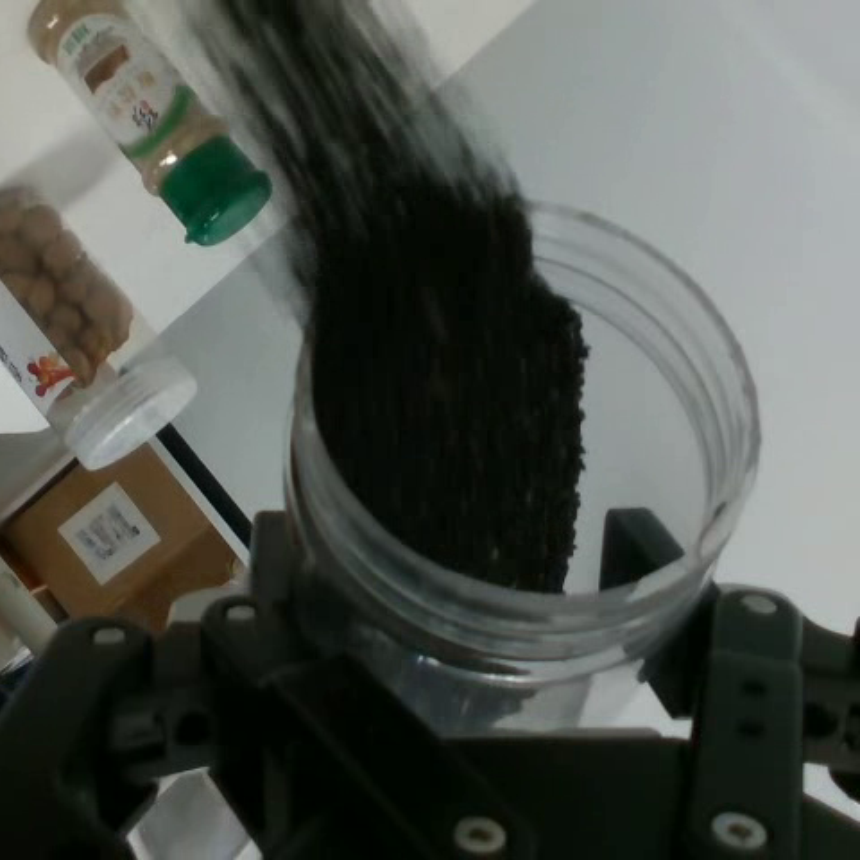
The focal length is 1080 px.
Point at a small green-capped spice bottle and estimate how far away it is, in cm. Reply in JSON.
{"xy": [181, 147], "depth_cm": 38.0}
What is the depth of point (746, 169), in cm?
91.0
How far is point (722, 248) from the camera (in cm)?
91.6
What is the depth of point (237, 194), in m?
0.379
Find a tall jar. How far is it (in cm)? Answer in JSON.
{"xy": [45, 309], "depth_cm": 47.1}
